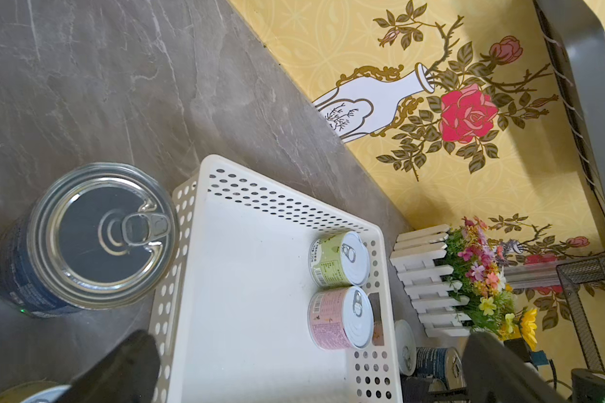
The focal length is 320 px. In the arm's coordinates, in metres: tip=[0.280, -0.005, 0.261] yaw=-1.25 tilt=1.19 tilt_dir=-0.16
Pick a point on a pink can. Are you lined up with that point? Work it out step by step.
Pink can: pixel (339, 308)
Spot straight below the gripper: (47, 351)
Gap right in the image ≈ 0.304 m
Gap up in the image ≈ 0.049 m
Image right, in the arm's axes = (cos(yaw), sin(yaw)) = (cos(-1.25), sin(-1.25)) = (0.315, -0.949)
Image up, in the arm's axes = (-sin(yaw), cos(yaw)) = (0.949, 0.315)
Move = gap right × image right + gap up × image up = 0.304 × (0.315, -0.949) + 0.049 × (0.949, 0.315) = (0.142, -0.273) m
New position = tip + move = (0.280, -0.005) + (0.142, -0.273) = (0.422, -0.278) m
Distance to move = √(0.142² + (-0.273)²) = 0.308 m
Lined up (within 0.02 m)? 0.308 ≥ 0.02, so no
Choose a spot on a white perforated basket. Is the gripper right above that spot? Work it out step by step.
White perforated basket: pixel (256, 398)
Spot straight below the gripper: (47, 351)
Gap right in the image ≈ 0.211 m
Gap up in the image ≈ -0.043 m
Image right, in the arm's axes = (cos(yaw), sin(yaw)) = (cos(-1.25), sin(-1.25)) = (0.315, -0.949)
Image up, in the arm's axes = (-sin(yaw), cos(yaw)) = (0.949, 0.315)
Move = gap right × image right + gap up × image up = 0.211 × (0.315, -0.949) + (-0.043) × (0.949, 0.315) = (0.026, -0.214) m
New position = tip + move = (0.280, -0.005) + (0.026, -0.214) = (0.306, -0.219) m
Distance to move = √(0.026² + (-0.214)²) = 0.216 m
Lined up (within 0.02 m)? 0.216 ≥ 0.02, so no
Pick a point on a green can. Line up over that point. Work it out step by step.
Green can: pixel (339, 266)
Spot straight below the gripper: (47, 351)
Gap right in the image ≈ 0.305 m
Gap up in the image ≈ 0.101 m
Image right, in the arm's axes = (cos(yaw), sin(yaw)) = (cos(-1.25), sin(-1.25)) = (0.315, -0.949)
Image up, in the arm's axes = (-sin(yaw), cos(yaw)) = (0.949, 0.315)
Move = gap right × image right + gap up × image up = 0.305 × (0.315, -0.949) + 0.101 × (0.949, 0.315) = (0.192, -0.258) m
New position = tip + move = (0.280, -0.005) + (0.192, -0.258) = (0.472, -0.263) m
Distance to move = √(0.192² + (-0.258)²) = 0.322 m
Lined up before the move (within 0.02 m)? 0.322 ≥ 0.02, so no
